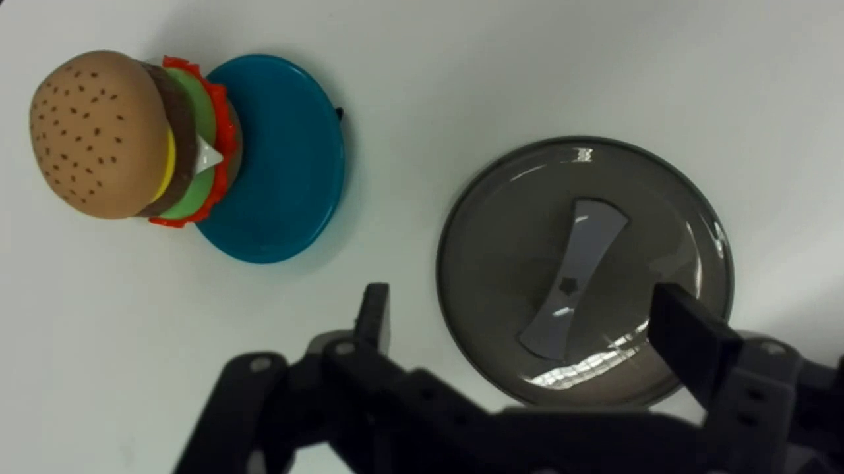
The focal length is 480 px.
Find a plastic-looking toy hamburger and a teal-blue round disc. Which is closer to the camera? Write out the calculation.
Plastic-looking toy hamburger: pixel (99, 134), depth: about 18.1 cm
Teal-blue round disc: pixel (283, 158), depth: about 23.4 cm
Depths: 18.1 < 23.4
Closer: plastic-looking toy hamburger
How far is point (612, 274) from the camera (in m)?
0.194
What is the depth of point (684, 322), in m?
0.138
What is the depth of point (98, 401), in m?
0.299
